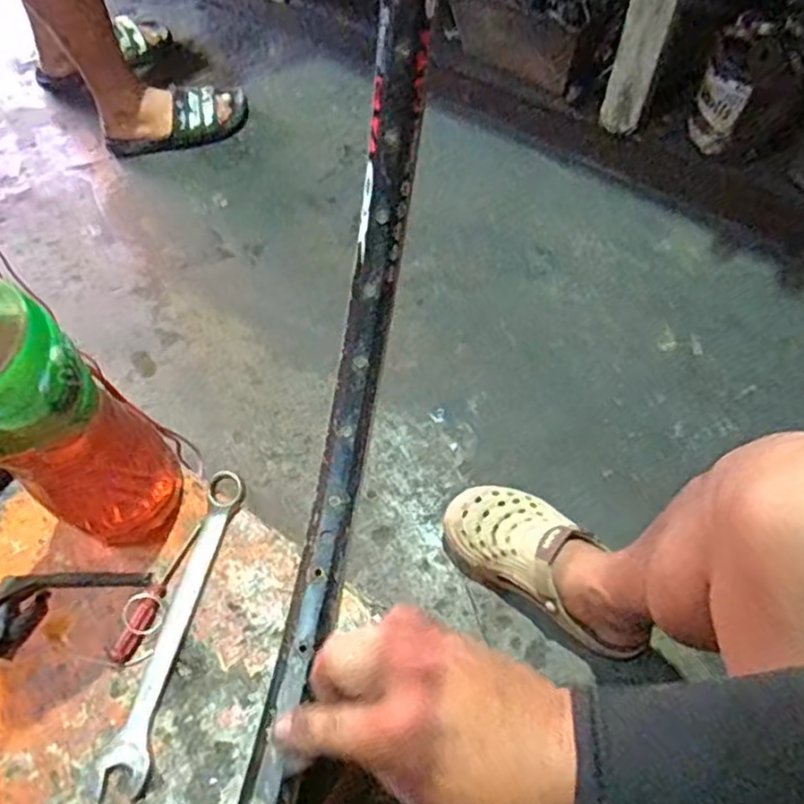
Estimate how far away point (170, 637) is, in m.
0.432
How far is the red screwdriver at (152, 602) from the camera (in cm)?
44.9
